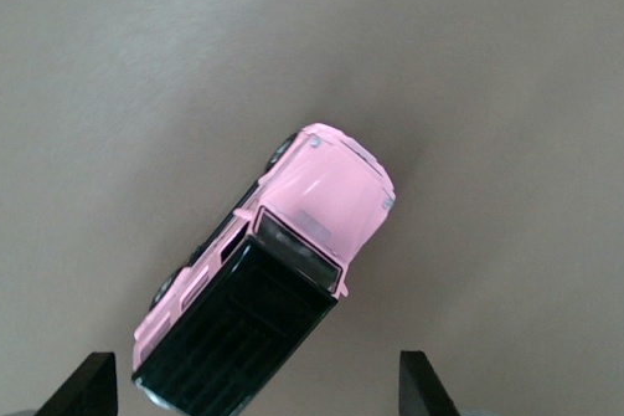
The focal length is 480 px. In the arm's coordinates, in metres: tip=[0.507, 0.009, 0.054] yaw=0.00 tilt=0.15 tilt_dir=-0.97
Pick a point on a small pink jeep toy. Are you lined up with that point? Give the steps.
Small pink jeep toy: at (228, 318)
Going straight down, the gripper lands at: (257, 338)
Gap right in the picture ~ -0.011 m
Gap up in the picture ~ 0.009 m
Picture right, in the arm's axes = (cos(yaw), sin(yaw)) = (cos(0.00), sin(0.00)) = (1.000, 0.000)
Picture up, in the arm's axes = (-sin(yaw), cos(yaw)) = (0.000, 1.000)
Move = gap right * picture right + gap up * picture up = -0.011 * (1.000, 0.000) + 0.009 * (0.000, 1.000) = (-0.011, 0.009) m
Goal = tip + move = (0.507, 0.009) + (-0.011, 0.009) = (0.496, 0.018) m
Length of the move = sqrt((-0.011)**2 + 0.009**2) = 0.014 m
Lined up (within 0.02 m)? 0.014 < 0.02, so yes
